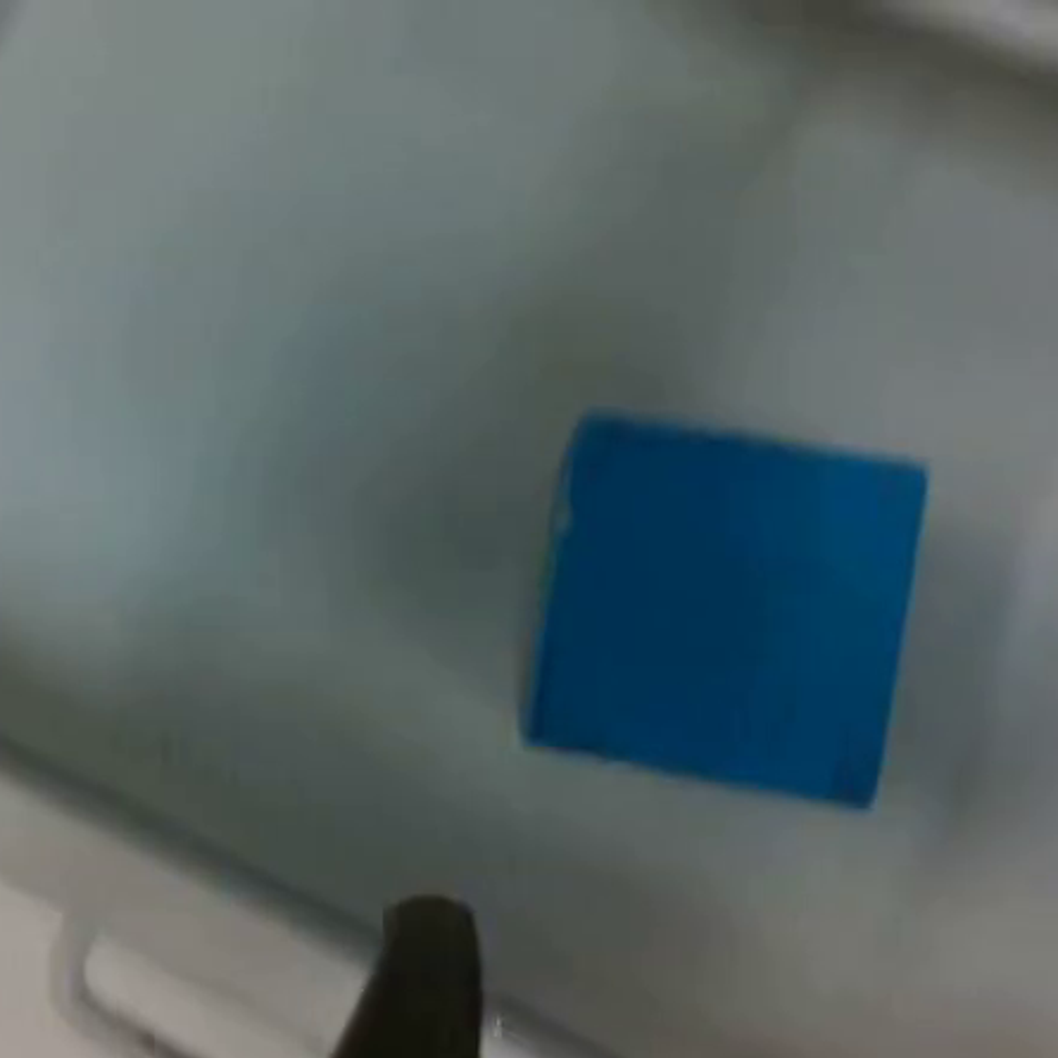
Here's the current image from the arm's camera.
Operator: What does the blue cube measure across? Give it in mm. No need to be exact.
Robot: 49 millimetres
